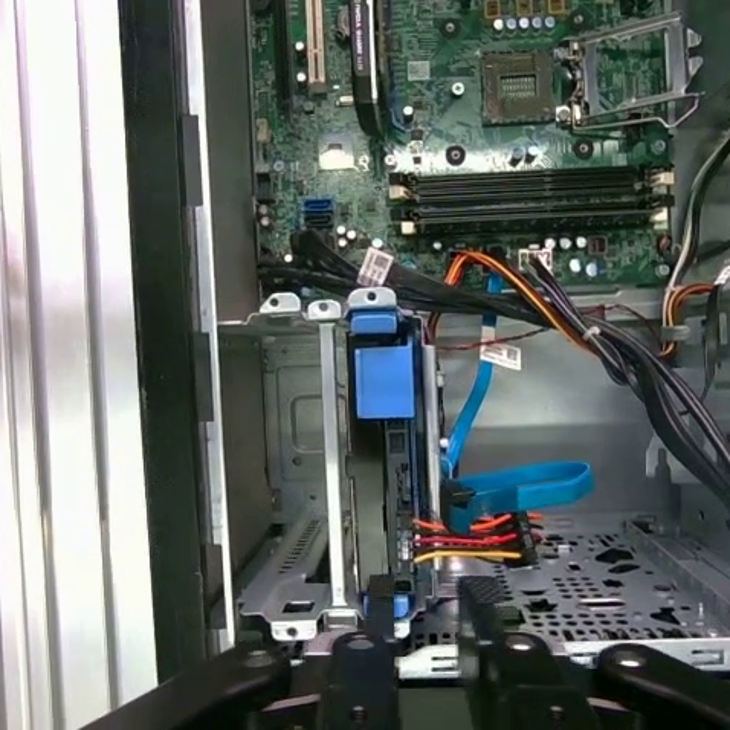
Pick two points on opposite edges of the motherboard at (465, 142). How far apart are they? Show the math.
Actual size ~ 24.6 cm
Endpoints: (255, 142), (669, 142)
Size in the image = 669 - 255 = 414 px
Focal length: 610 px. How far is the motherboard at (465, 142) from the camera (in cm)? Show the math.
Depth = focal length * actual size / size in the image = 610 * 24.6 / 414 = 36.2 cm
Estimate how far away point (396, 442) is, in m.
0.23
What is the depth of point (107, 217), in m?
0.39
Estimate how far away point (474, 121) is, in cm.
36.0
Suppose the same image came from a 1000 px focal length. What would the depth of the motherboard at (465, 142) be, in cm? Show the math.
Depth = focal length * actual size / size in the image = 1000 * 24.6 / 414 = 59.4 cm
